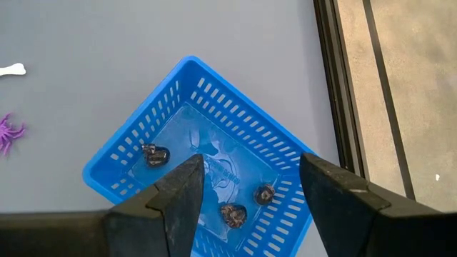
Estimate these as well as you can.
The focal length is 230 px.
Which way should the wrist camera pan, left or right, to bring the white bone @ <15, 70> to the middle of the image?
Left.

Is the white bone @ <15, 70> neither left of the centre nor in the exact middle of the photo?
No.

